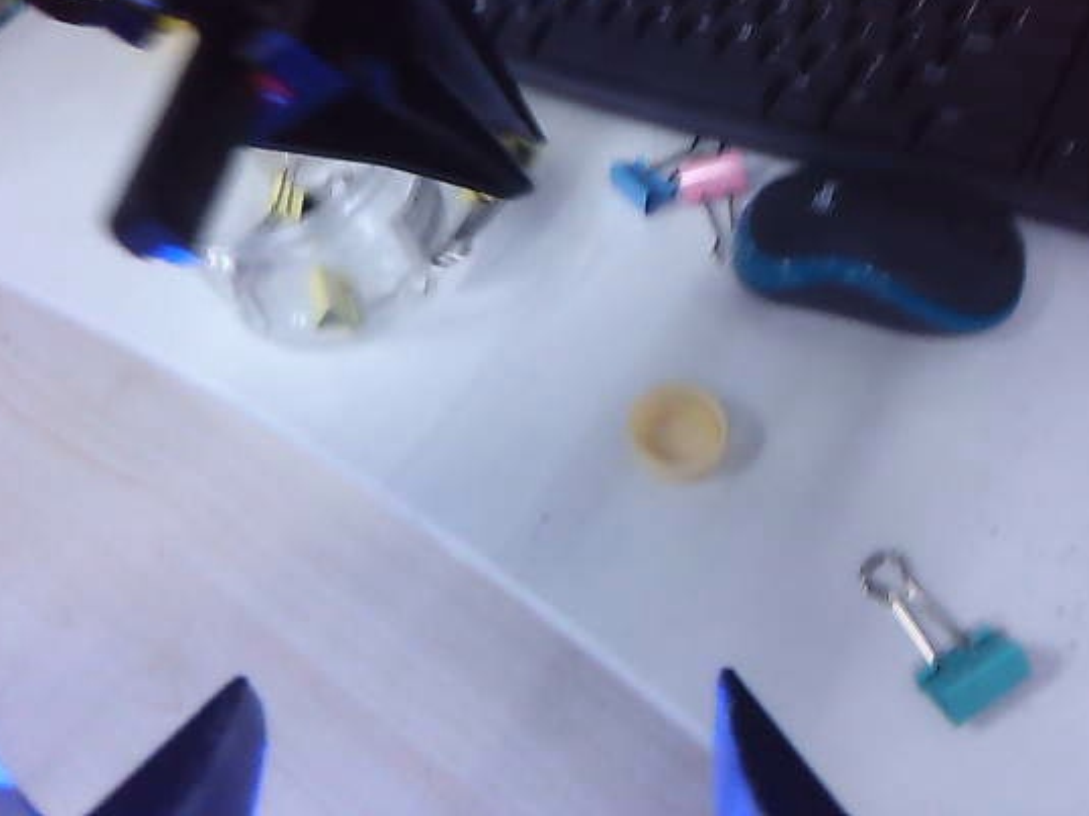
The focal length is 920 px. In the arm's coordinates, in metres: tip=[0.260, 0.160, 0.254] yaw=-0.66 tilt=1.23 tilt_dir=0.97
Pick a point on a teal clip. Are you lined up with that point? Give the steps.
Teal clip: pixel (966, 675)
Going straight down, the gripper lands: below the image
Gap right in the image ≈ 0.083 m
Gap up in the image ≈ 0.053 m
Image right, in the arm's axes = (cos(yaw), sin(yaw)) = (cos(-0.66), sin(-0.66)) = (0.790, -0.613)
Image up, in the arm's axes = (-sin(yaw), cos(yaw)) = (0.613, 0.790)
Move = gap right · image right + gap up · image up = 0.083 · (0.790, -0.613) + 0.053 · (0.613, 0.790) = (0.098, -0.009) m
Target = tip + move = (0.260, 0.160) + (0.098, -0.009) = (0.358, 0.151) m
Length of the move = √(0.098² + (-0.009)²) = 0.098 m
Lined up (within 0.02 m)? 0.098 ≥ 0.02, so no
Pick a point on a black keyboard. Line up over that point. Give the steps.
Black keyboard: pixel (796, 17)
Going straight down, the gripper lands: below the image
Gap right in the image ≈ 0.071 m
Gap up in the image ≈ 0.316 m
Image right, in the arm's axes = (cos(yaw), sin(yaw)) = (cos(-0.66), sin(-0.66)) = (0.790, -0.613)
Image up, in the arm's axes = (-sin(yaw), cos(yaw)) = (0.613, 0.790)
Move = gap right · image right + gap up · image up = 0.071 · (0.790, -0.613) + 0.316 · (0.613, 0.790) = (0.250, 0.206) m
Target = tip + move = (0.260, 0.160) + (0.250, 0.206) = (0.510, 0.366) m
Length of the move = √(0.250² + 0.206²) = 0.324 m
Already lined up (within 0.02 m)? 0.324 ≥ 0.02, so no
